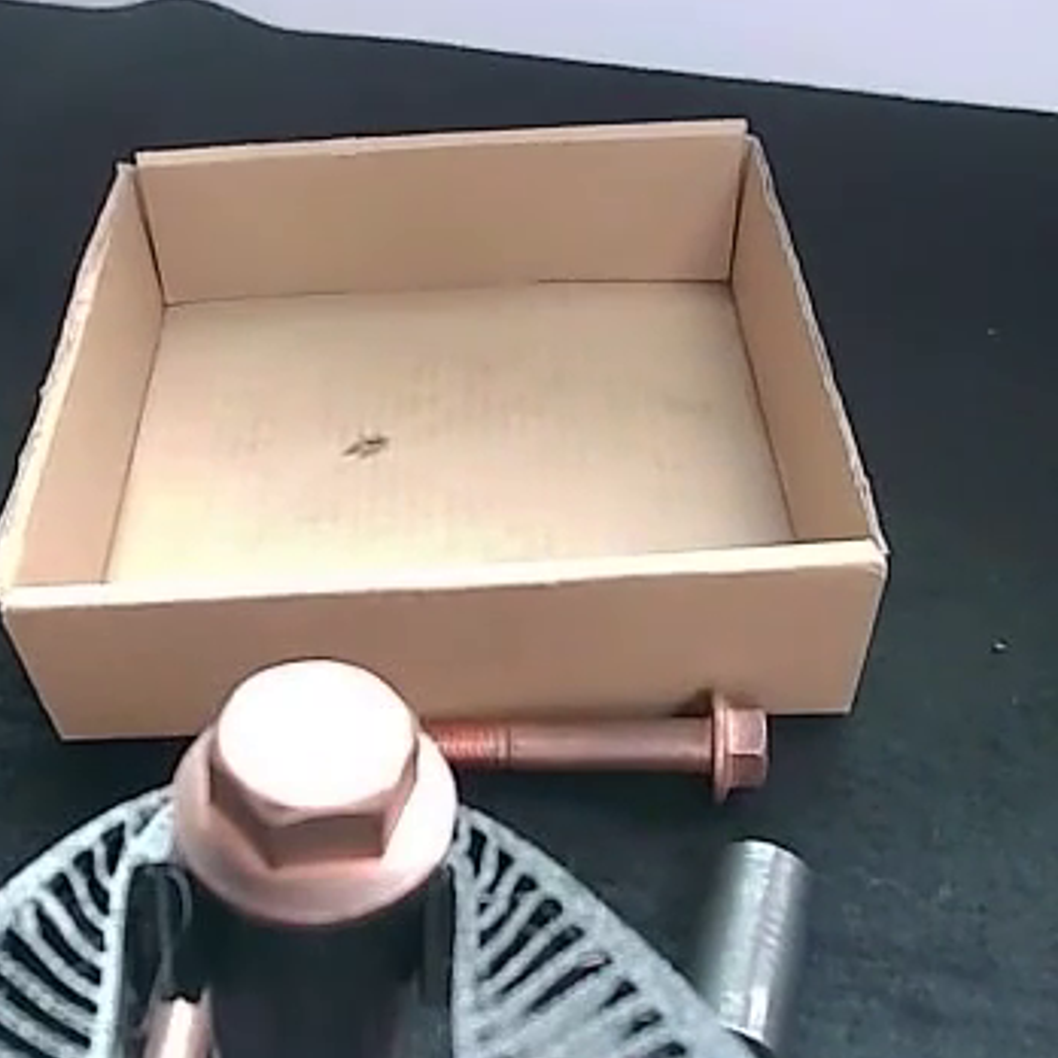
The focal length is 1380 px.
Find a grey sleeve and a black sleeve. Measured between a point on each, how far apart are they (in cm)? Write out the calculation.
Grey sleeve: pixel (758, 934), depth ≈ 22.9 cm
Black sleeve: pixel (290, 1032), depth ≈ 12.3 cm
Offset across the image ≈ 7.5 cm
Depth offset = 22.9 - 12.3 = 10.6 cm
Distance = √(offset across the image² + depth offset²) = √(7.5² + 10.6²) = 13.0 cm
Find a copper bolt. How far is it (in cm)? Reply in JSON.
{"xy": [311, 770], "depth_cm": 11.0}
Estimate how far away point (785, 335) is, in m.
0.300
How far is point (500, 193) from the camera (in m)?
0.345
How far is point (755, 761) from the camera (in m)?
0.243
